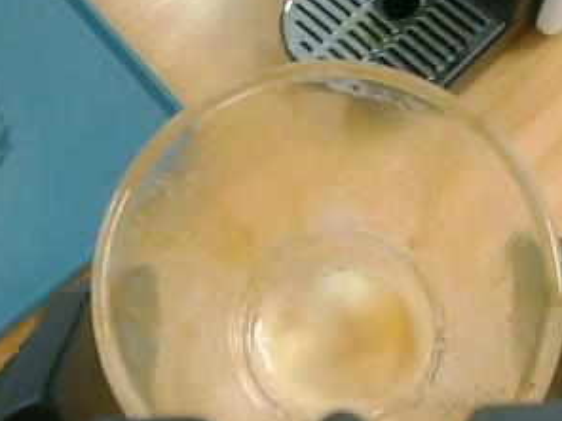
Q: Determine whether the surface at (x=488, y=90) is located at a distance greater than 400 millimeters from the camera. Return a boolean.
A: false
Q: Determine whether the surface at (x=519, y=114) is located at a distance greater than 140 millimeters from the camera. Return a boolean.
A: true
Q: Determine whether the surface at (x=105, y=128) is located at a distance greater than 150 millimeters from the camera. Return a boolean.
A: true
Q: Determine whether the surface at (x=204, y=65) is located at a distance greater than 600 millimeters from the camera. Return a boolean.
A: false
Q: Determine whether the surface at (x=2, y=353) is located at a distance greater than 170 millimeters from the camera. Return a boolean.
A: true
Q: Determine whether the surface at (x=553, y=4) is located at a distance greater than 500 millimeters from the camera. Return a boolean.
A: false
